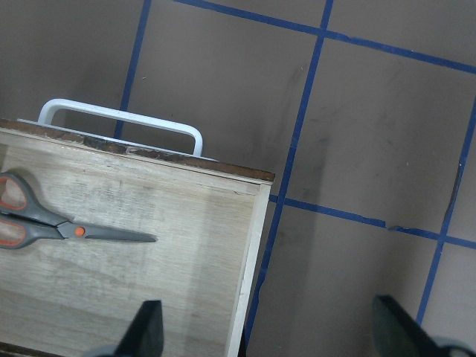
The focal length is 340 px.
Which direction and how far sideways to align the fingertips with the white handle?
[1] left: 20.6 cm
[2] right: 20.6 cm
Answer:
1
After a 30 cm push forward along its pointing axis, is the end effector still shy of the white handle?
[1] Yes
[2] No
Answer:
2
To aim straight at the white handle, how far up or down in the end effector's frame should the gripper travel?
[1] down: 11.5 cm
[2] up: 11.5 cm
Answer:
2
